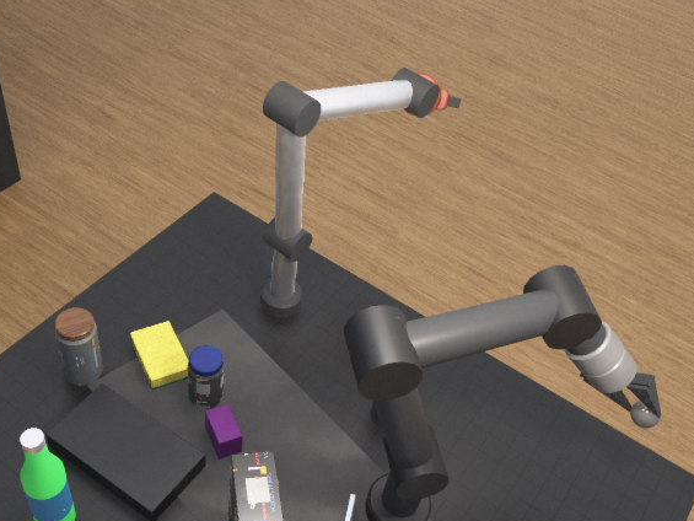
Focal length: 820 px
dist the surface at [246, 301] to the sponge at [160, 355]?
22 cm

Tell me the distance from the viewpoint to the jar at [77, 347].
132 cm

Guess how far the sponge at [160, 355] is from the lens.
143 cm

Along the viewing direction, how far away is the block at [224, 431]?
132 cm

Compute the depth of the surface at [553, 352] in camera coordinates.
275 cm

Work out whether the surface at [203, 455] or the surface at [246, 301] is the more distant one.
the surface at [246, 301]

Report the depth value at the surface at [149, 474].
126 cm

